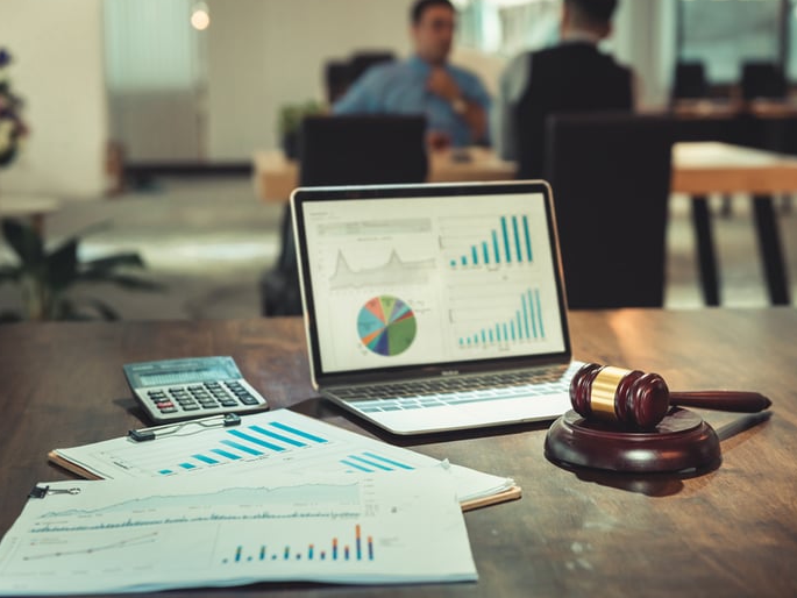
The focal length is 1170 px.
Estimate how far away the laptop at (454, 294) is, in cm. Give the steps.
Endpoints: (301, 303), (567, 303)
Real span ≈ 27.2 cm
Span in the image = 567 − 301 = 266 px
Distance = focal length × real span / span in the image = 1170 × 27.2 / 266 = 119.6 cm
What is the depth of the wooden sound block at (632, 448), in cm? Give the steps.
Endpoints: (544, 443), (719, 440)
Real span ≈ 13.2 cm
Span in the image = √((719 − 544)² + (443 − 440)²) = 175 px
Distance = focal length × real span / span in the image = 1170 × 13.2 / 175 = 88.3 cm
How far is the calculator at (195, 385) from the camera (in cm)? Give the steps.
Endpoints: (123, 367), (267, 407)
Real span ≈ 14.1 cm
Span in the image = √((267 − 123)² + (407 − 367)²) = 149 px
Distance = focal length × real span / span in the image = 1170 × 14.1 / 149 = 110.7 cm
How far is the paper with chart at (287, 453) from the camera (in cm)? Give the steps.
Endpoints: (51, 450), (521, 488)
Real span ≈ 36.3 cm
Span in the image = √((521 − 51)² + (488 − 450)²) = 472 px
Distance = focal length × real span / span in the image = 1170 × 36.3 / 472 = 90.0 cm
